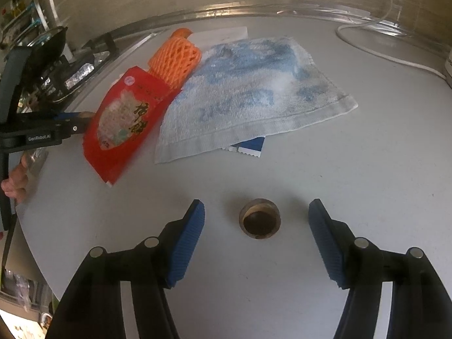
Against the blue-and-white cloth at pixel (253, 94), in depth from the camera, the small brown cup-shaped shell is closer.
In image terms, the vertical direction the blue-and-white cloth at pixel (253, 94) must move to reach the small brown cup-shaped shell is down.
